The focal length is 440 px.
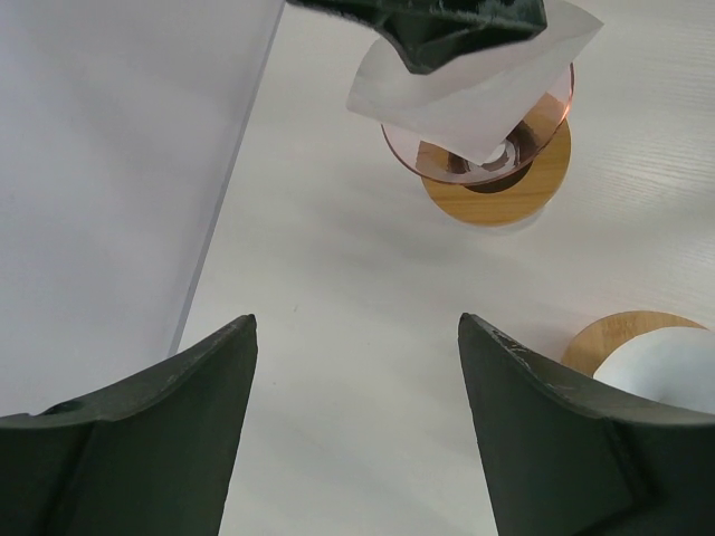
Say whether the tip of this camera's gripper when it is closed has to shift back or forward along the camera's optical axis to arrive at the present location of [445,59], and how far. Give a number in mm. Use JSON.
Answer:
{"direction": "forward", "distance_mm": 57}

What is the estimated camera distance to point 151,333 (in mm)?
636

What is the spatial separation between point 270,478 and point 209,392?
1.797 feet

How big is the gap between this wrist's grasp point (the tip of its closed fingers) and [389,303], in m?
0.384

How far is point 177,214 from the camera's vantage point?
601 millimetres

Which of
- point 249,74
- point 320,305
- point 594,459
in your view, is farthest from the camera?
point 249,74

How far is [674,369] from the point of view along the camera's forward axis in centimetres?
22.4

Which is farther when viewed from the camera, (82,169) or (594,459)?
(82,169)

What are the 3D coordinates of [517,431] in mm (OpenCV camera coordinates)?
(34, 35, 95)

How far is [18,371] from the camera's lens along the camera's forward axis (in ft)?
1.586

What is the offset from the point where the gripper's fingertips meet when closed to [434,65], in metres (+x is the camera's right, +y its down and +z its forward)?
(0.037, -0.118, 0.061)

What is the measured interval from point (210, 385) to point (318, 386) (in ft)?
1.556

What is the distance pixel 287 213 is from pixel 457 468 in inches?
15.04

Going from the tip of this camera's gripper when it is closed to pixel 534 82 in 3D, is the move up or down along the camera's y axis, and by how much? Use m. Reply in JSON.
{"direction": "up", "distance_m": 0.122}

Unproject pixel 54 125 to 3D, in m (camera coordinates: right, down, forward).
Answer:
(-0.305, -0.145, 0.429)

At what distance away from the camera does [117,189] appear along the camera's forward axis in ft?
1.678

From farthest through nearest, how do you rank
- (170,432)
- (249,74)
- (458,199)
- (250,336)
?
1. (249,74)
2. (458,199)
3. (250,336)
4. (170,432)

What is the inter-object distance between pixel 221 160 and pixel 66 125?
0.220 metres

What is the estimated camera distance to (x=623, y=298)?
431mm

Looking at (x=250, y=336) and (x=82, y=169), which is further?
(x=82, y=169)

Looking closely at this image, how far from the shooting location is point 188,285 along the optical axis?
2.181 feet

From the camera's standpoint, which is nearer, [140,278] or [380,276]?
[380,276]

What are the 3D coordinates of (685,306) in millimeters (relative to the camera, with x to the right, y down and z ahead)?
(308, 33, 410)

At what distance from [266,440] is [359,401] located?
15.3 centimetres

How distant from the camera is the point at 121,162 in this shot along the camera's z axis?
503 millimetres

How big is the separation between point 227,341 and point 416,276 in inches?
16.30

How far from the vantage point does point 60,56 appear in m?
0.414
